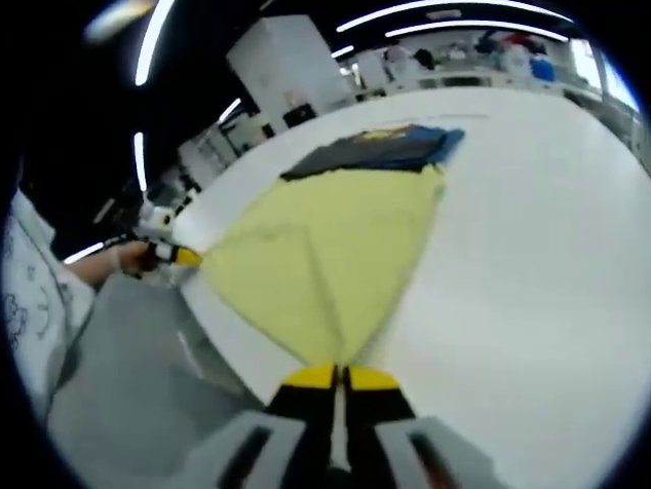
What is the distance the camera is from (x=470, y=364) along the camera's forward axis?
8.5 centimetres

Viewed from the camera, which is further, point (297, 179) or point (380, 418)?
point (297, 179)

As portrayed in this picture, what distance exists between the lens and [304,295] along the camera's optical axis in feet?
0.588

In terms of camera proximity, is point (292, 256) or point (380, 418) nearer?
point (380, 418)

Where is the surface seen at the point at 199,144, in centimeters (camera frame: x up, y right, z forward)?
(277.4, -340.8, 465.4)

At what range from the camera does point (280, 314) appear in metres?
0.180

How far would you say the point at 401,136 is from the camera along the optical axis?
34.9 centimetres

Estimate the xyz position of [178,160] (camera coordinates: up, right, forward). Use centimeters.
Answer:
(230.6, -391.7, 443.1)

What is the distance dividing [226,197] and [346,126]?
1.518ft

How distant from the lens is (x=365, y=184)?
0.896ft

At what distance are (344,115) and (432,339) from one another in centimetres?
101.7

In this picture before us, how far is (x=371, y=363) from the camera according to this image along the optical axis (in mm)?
116

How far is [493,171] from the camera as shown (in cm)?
18.3

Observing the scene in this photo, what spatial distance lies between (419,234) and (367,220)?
6.1 cm

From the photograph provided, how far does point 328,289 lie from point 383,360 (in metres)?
0.071

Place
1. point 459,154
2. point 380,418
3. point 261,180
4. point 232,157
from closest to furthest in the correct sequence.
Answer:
point 380,418, point 459,154, point 261,180, point 232,157

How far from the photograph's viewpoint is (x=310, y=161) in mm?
438

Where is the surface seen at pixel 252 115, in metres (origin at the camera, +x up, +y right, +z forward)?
(2.172, -1.237, 2.983)

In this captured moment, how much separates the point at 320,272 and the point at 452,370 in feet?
0.419

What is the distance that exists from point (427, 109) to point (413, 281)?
0.569m

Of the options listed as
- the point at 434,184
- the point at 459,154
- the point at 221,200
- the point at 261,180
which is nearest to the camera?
the point at 434,184

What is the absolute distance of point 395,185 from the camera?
241 mm

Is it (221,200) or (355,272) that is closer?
(355,272)
